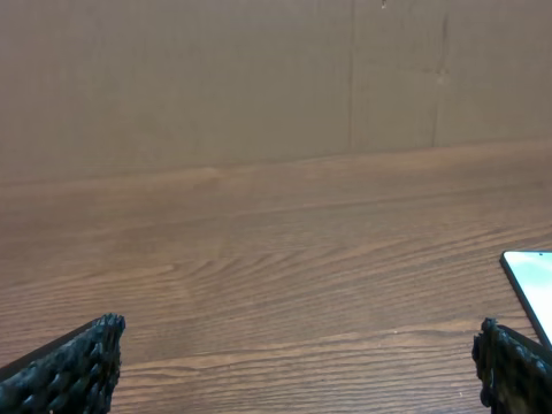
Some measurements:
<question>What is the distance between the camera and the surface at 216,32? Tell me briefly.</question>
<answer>From the lens, the surface at 216,32 is about 0.535 meters away.</answer>
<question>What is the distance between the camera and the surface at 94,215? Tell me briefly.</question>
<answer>From the lens, the surface at 94,215 is about 0.514 meters away.</answer>
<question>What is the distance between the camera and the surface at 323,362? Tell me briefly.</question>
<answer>From the lens, the surface at 323,362 is about 0.280 meters away.</answer>
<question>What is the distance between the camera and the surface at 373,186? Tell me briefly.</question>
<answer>From the lens, the surface at 373,186 is about 0.517 meters away.</answer>
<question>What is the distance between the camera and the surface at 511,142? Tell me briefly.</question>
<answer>From the lens, the surface at 511,142 is about 0.616 meters away.</answer>
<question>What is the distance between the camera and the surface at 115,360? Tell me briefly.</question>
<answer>From the lens, the surface at 115,360 is about 0.099 meters away.</answer>
